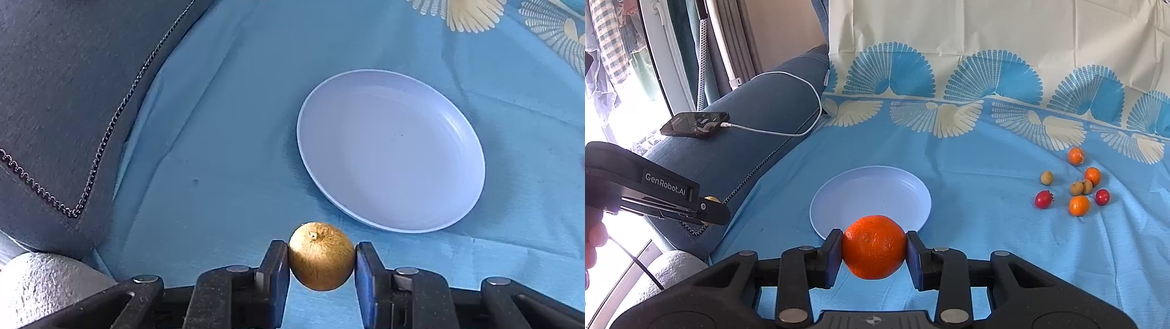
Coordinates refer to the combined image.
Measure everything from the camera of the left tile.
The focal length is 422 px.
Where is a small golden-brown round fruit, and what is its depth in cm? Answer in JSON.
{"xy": [322, 256], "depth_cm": 13.0}
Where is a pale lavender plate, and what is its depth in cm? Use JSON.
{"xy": [330, 145], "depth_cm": 40.4}
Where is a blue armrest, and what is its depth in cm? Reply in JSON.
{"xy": [25, 66], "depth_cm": 22.8}
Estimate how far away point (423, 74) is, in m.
0.50
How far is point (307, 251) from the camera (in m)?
0.13
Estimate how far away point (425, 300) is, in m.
0.09
